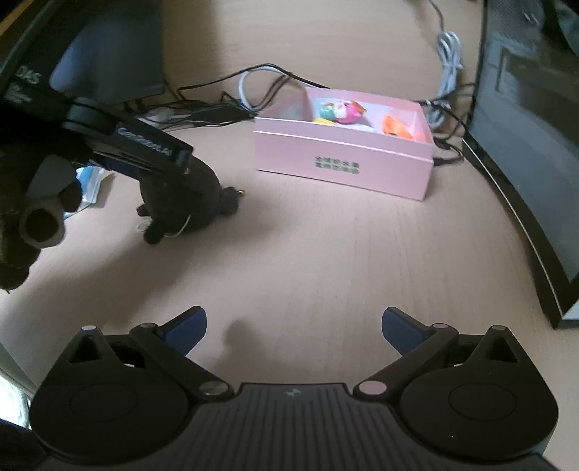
- Is pixel [123, 149] more than 20 cm from where the picture was taken? Answer yes or no.
- no
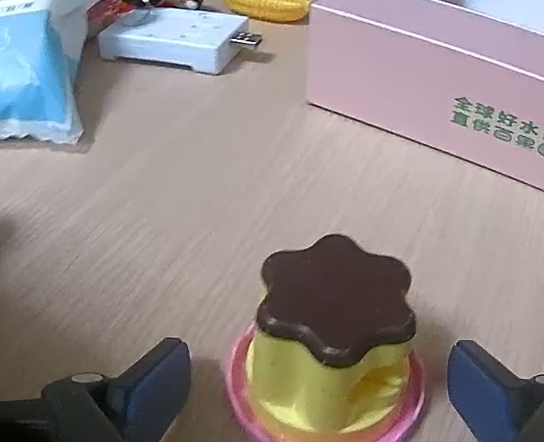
- Is pixel [156, 319] more than 25 cm from where the picture was taken? Answer yes or no.
- no
